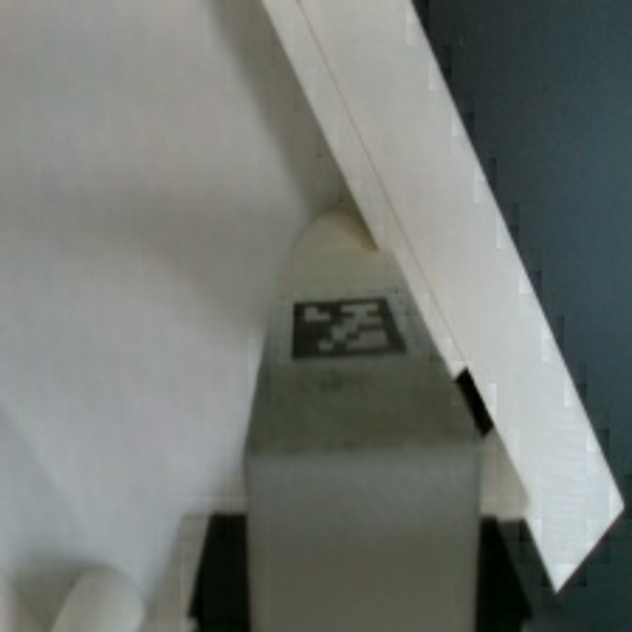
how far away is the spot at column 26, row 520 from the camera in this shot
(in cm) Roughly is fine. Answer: 17 cm
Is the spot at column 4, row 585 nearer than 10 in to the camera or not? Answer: yes
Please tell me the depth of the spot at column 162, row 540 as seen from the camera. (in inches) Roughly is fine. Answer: 6 in
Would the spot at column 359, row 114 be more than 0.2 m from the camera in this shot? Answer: no
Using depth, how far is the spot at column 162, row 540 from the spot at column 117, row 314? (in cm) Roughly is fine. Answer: 5 cm
